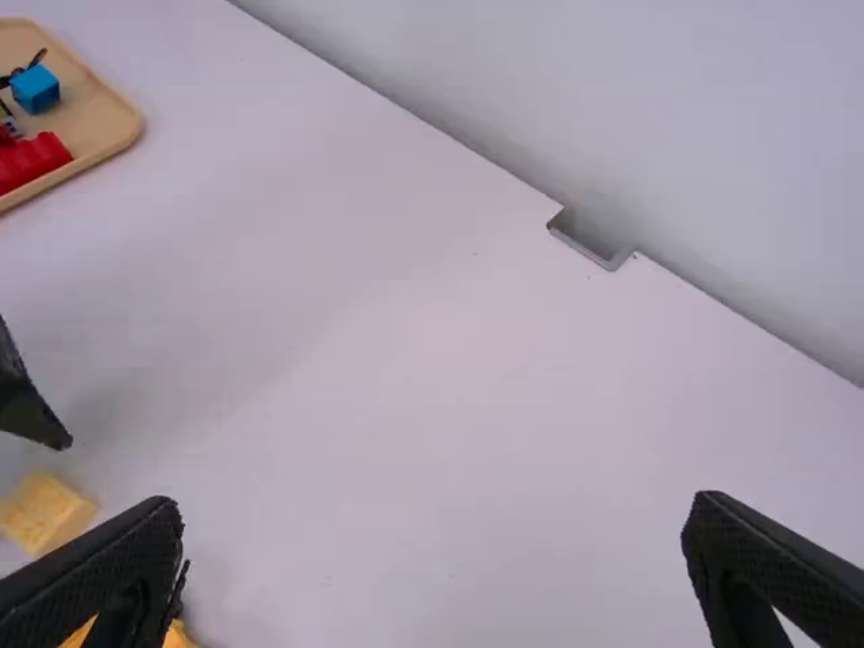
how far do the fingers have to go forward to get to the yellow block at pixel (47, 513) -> About 13.8 centimeters.
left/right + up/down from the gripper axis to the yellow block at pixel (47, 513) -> 20.8 centimeters left and 13.8 centimeters down.
